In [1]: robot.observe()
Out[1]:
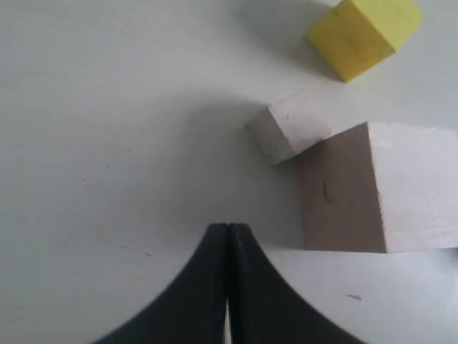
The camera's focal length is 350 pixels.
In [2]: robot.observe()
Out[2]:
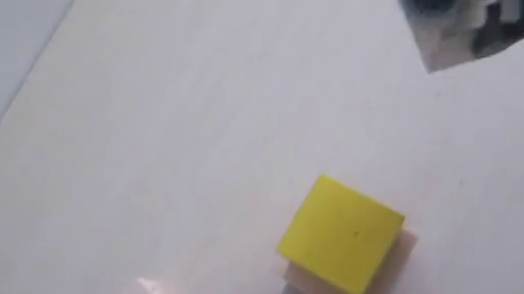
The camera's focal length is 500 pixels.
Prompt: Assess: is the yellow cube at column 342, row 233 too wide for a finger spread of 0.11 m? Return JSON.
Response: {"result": false}

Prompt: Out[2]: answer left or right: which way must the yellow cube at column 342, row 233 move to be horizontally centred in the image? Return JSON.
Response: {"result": "left"}

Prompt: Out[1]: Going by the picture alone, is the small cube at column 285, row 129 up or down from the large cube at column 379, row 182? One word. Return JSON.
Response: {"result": "up"}

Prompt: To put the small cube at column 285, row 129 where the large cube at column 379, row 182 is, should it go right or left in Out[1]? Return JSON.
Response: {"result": "right"}

